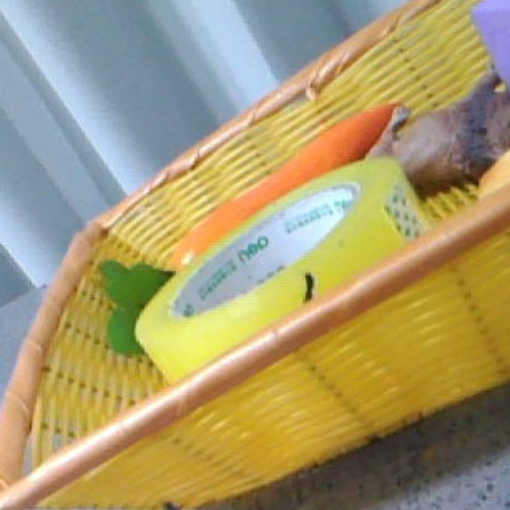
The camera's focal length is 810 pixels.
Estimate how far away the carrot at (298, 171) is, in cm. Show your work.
Real size ≈ 12.6 cm
Opposite edges: (178, 244), (392, 115)
Size in pixels = √((392 − 178)² + (244 − 115)²) = 250 px
Distance = focal length × real size ÷ size in pixels = 810 × 12.6 ÷ 250 = 40.8 cm
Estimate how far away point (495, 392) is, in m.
0.252
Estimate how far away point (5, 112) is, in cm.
71.1
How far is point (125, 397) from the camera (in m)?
0.346
